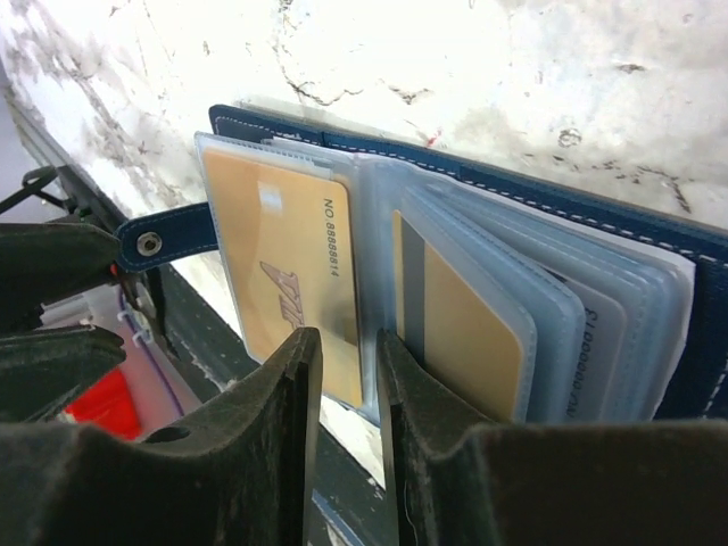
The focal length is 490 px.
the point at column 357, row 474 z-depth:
21.7 centimeters
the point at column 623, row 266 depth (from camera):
7.7 centimeters
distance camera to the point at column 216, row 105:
16.8 centimeters
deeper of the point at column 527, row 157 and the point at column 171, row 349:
the point at column 171, row 349
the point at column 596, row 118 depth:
8.2 centimeters
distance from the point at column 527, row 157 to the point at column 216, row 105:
11.5 centimeters
